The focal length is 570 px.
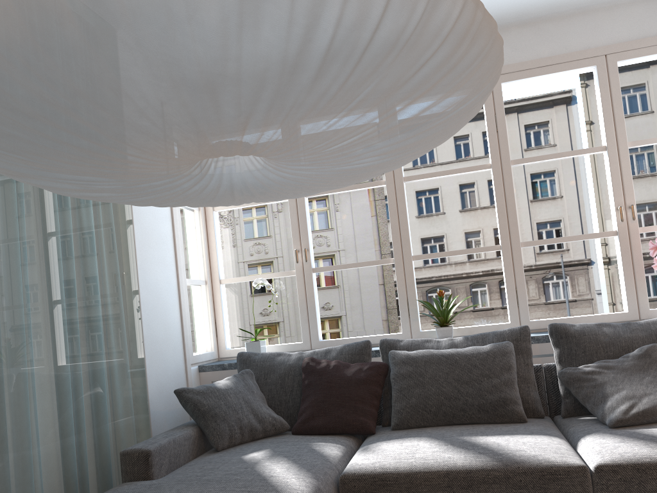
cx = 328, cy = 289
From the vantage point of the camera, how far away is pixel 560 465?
6.94ft

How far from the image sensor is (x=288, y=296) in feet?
207

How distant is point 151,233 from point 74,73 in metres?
2.44

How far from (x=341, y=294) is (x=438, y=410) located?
58.6m

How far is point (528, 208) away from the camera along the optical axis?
5445 centimetres

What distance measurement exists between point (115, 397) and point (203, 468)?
0.68 meters

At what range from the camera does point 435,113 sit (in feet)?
4.44

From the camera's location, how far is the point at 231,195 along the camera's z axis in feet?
5.85

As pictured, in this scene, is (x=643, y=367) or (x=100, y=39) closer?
(x=100, y=39)

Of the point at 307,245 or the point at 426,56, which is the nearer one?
the point at 426,56

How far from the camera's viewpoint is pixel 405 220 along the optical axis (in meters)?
3.77

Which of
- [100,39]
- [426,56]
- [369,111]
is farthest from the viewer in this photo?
[369,111]

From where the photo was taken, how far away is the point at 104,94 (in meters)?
1.04

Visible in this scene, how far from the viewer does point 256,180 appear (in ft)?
5.54

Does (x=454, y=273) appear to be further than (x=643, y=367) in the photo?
Yes

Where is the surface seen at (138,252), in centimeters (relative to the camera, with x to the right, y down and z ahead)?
(-107, -21, 319)

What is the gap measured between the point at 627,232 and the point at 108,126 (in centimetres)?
324

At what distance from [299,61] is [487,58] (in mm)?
495

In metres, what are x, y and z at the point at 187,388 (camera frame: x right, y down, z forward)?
(-0.75, 0.52, 2.99)

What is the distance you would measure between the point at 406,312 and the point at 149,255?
1.66 meters

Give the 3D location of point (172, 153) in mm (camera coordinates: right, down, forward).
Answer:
(-358, -310, 1298)

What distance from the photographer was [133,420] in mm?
2967

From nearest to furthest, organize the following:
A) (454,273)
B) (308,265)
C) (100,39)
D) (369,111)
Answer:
1. (100,39)
2. (369,111)
3. (308,265)
4. (454,273)
